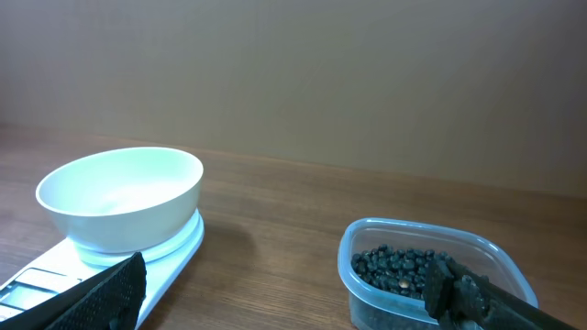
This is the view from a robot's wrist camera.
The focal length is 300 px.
Prompt: If the white bowl at [116, 197] were slid to the scale at [68, 264], which way would it move in the image, down or up?
Response: Down

Prompt: In this photo, is the gripper on the right or the left side of the scale at [68, 264]?
Response: Right

Prompt: In which direction, left or right, would the white bowl at [116, 197] need to slide to be horizontally centred in this wrist-camera image?
Response: Right

